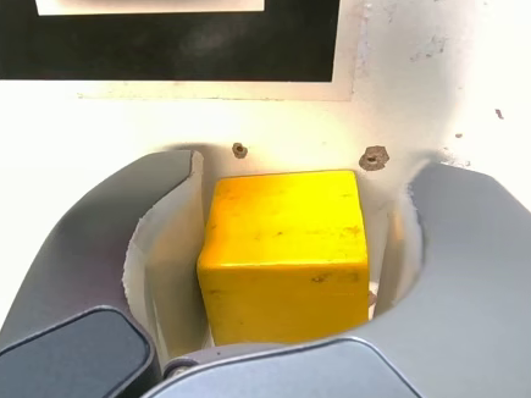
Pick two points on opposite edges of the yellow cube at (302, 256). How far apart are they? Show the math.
Physical span ≈ 3.9 cm
Edge pixels: (198, 263), (366, 253)
Apparent span = √((366 − 198)² + (263 − 253)²) = 168 px
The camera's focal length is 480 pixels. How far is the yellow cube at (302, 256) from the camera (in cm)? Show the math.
Distance = focal length × physical span / apparent span = 480 × 3.9 / 168 = 11.1 cm
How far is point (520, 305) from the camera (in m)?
0.07
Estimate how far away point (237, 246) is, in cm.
11.8
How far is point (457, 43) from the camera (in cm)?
11.7
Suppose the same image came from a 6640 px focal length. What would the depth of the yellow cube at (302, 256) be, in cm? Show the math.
Distance = focal length × physical span / apparent span = 6640 × 3.9 / 168 = 154.1 cm
